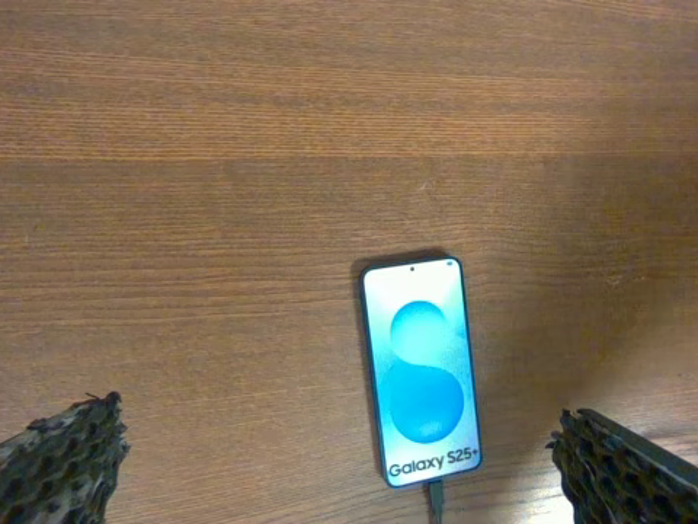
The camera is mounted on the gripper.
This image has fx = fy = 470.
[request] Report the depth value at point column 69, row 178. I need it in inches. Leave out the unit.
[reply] 11.4
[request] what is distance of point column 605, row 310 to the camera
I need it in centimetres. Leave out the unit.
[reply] 38.3
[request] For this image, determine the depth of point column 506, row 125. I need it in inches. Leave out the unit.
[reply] 14.2
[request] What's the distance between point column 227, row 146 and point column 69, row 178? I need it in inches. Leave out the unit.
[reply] 3.9
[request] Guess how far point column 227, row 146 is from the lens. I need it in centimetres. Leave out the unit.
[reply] 31.1
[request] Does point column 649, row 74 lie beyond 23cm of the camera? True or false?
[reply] True
